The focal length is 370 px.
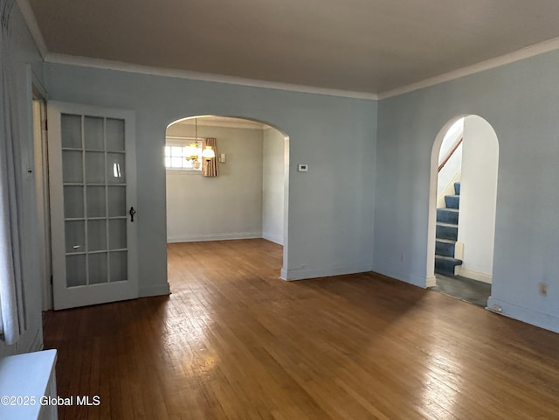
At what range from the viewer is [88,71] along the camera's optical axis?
13.6ft

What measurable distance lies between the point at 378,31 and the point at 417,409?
2938 millimetres

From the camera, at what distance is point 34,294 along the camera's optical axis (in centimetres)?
293

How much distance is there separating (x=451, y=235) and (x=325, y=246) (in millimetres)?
2173

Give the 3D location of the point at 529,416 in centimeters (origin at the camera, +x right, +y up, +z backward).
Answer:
(152, -125, -226)

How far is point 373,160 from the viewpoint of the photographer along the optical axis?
19.0 feet

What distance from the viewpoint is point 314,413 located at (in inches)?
89.0

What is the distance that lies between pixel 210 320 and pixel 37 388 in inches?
90.9

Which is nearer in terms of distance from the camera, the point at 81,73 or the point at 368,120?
the point at 81,73

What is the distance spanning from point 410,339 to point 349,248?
96.7 inches

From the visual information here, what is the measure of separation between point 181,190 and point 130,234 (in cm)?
415

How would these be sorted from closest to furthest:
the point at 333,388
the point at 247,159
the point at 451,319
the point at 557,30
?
the point at 333,388 < the point at 557,30 < the point at 451,319 < the point at 247,159

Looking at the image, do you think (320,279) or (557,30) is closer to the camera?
(557,30)

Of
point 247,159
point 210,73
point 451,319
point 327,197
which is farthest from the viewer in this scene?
point 247,159

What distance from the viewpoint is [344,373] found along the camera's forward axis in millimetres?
2748

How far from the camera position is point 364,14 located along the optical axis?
115 inches

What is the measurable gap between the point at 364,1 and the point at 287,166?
9.04 feet

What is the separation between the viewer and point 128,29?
3.26 meters

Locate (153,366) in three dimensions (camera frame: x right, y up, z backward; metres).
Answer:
(-0.96, -1.18, -2.81)

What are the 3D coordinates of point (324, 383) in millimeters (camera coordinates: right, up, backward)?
(315, -1215, -2604)

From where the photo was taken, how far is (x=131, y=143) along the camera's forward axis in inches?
168

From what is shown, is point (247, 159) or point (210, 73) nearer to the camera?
point (210, 73)

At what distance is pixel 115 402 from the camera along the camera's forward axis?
92.6 inches
